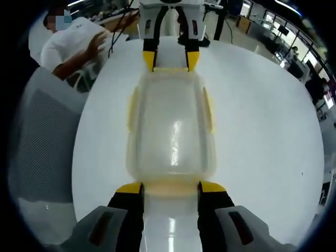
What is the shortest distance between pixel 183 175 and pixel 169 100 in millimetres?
122

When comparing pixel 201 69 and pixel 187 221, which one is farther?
pixel 201 69

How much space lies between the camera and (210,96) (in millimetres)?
194

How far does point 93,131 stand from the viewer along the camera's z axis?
176 millimetres

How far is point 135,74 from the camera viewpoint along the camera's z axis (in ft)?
0.72

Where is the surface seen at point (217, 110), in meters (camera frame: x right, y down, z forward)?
(0.084, -0.034, 0.184)

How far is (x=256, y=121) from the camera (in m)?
0.18

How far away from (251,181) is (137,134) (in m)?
0.21

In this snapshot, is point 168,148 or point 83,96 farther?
point 83,96

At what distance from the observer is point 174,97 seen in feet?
0.60

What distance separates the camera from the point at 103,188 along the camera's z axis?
141mm

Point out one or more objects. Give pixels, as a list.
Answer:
- grey mesh office chair [42,137]
- clear plastic container [171,126]
- white shirt [68,47]

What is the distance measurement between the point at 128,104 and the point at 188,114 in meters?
0.11

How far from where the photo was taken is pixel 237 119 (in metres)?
0.18

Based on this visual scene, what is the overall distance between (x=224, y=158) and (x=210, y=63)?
22.5cm

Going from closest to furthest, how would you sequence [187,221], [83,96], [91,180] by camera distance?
[187,221] < [91,180] < [83,96]

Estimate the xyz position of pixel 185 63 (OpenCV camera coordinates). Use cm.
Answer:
(3.8, -15.6, 22.9)

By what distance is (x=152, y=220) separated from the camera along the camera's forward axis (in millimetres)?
125
